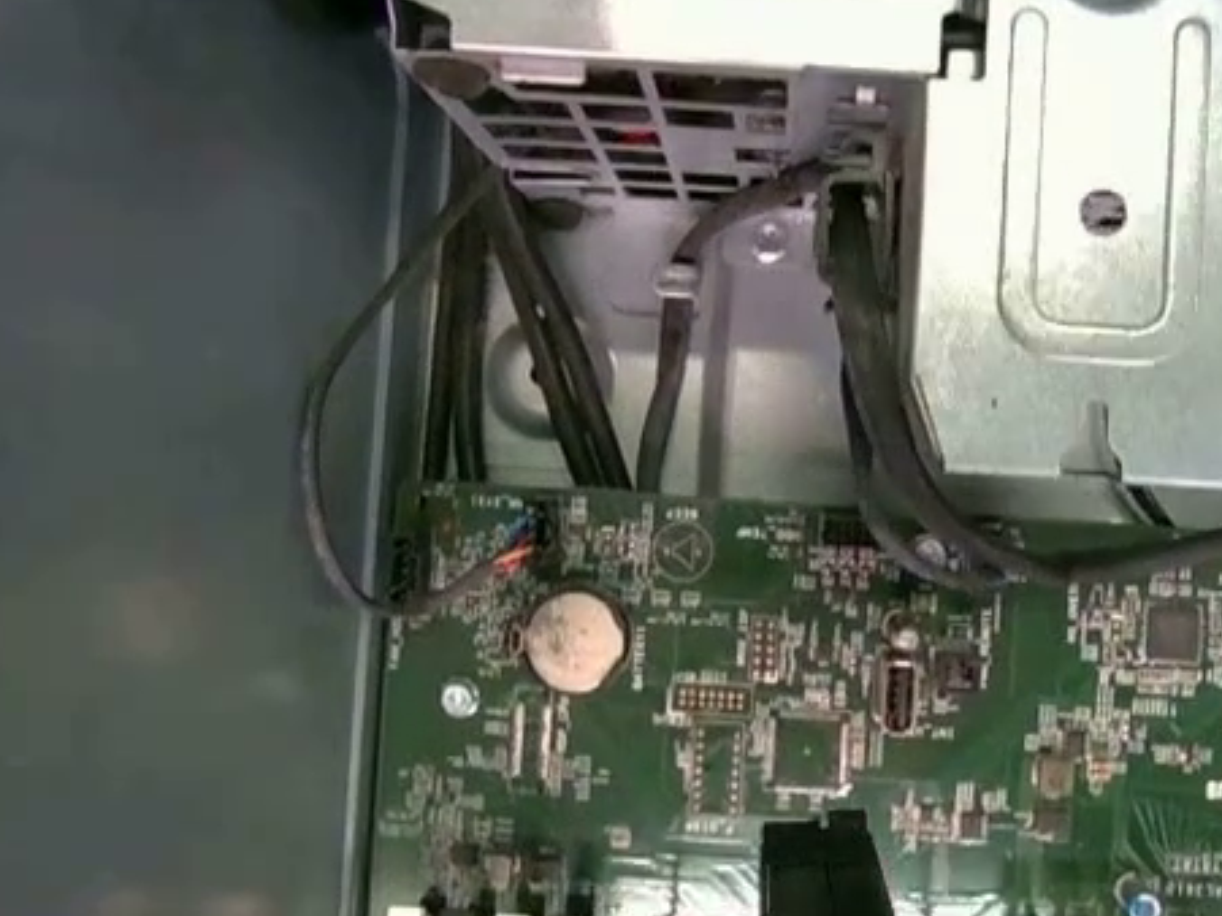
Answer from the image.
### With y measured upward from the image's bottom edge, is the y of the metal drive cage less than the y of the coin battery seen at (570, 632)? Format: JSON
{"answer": "no"}

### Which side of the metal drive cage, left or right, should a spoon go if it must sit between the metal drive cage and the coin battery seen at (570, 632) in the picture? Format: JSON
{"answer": "left"}

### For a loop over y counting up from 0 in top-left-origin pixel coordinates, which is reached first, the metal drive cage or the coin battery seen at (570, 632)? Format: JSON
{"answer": "the metal drive cage"}

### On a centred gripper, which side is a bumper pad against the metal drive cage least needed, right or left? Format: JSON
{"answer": "left"}

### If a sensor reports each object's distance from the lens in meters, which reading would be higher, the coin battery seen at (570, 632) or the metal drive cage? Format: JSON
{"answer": "the coin battery"}

